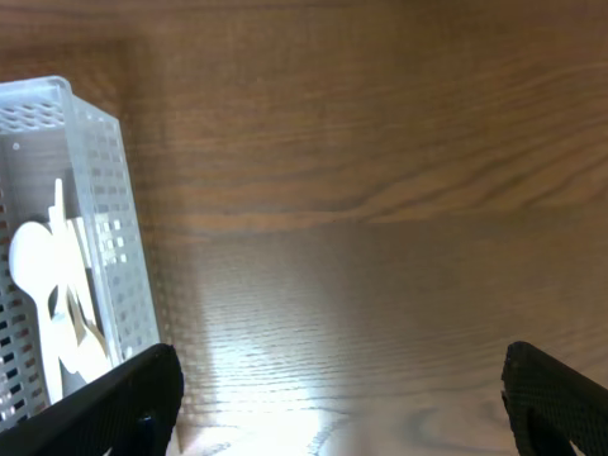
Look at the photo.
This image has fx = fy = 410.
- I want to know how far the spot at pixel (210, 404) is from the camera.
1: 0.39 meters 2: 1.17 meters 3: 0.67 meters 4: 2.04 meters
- 1: 0.39 meters
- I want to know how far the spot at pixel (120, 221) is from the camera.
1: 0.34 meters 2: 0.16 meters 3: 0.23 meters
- 1: 0.34 meters
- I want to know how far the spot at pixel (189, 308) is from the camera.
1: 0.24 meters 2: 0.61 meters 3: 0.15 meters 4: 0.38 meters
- 4: 0.38 meters
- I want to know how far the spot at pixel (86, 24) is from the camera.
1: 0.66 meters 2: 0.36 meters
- 2: 0.36 meters
